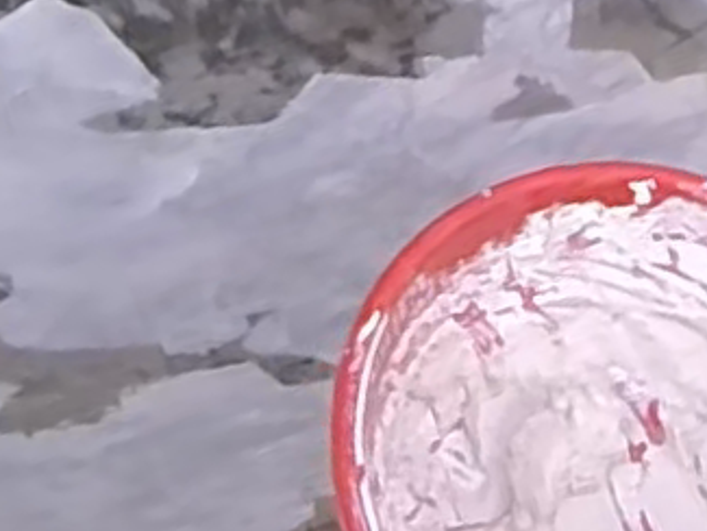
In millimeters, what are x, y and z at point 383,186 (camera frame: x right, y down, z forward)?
(17, -43, 739)

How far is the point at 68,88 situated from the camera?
0.604m

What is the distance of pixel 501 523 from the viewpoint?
2.029 ft

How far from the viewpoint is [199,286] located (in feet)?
2.640

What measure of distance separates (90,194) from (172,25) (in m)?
0.144

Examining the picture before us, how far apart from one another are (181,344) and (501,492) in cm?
31.3

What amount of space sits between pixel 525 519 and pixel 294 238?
0.236 metres

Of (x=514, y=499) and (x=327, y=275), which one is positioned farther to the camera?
(x=327, y=275)

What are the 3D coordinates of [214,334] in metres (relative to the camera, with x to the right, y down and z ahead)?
(-0.088, 0.044, 0.863)

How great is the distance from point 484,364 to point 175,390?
35.2cm

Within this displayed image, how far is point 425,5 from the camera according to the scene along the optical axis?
0.599 m

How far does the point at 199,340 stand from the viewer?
34.29 inches

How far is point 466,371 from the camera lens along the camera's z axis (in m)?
0.641

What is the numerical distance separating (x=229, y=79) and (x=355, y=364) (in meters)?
0.158

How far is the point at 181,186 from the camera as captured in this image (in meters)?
0.701

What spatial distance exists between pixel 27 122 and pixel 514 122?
0.797ft

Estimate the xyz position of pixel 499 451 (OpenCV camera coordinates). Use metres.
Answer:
(0.068, 0.087, 0.626)

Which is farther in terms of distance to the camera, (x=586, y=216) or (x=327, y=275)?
(x=327, y=275)

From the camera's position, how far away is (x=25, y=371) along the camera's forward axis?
874mm

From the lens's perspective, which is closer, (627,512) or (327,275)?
(627,512)

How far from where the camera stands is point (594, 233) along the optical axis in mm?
635
